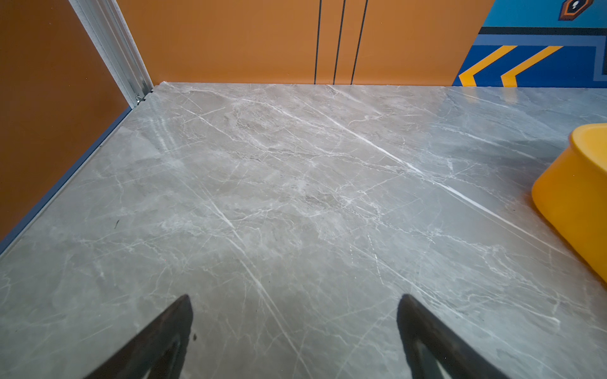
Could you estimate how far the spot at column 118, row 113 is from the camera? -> 37.7 cm.
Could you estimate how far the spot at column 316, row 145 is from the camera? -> 27.6 cm.
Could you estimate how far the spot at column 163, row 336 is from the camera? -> 7.2 cm.
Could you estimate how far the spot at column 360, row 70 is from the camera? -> 40.6 cm.
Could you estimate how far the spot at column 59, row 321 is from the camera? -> 14.7 cm.
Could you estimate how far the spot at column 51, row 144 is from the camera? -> 27.2 cm.
